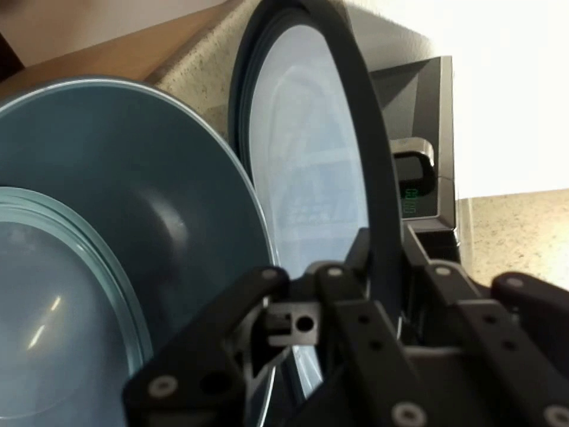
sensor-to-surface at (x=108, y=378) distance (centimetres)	30.6
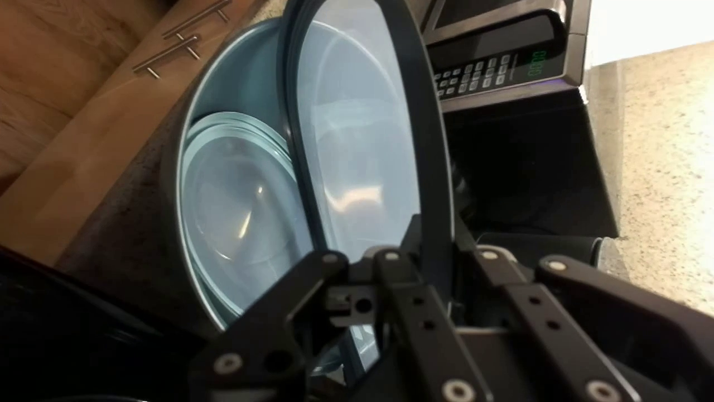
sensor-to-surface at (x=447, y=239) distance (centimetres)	14.2
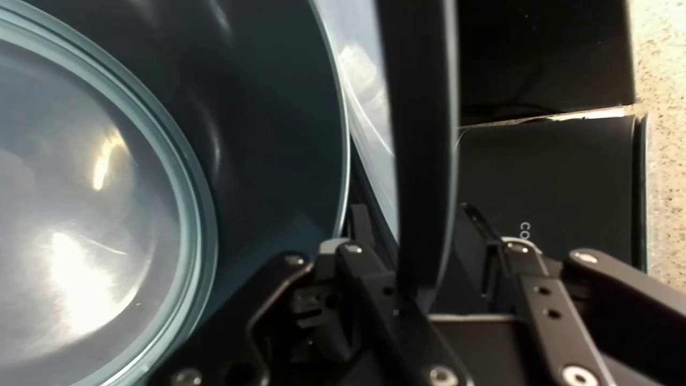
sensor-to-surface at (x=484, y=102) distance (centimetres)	56.6
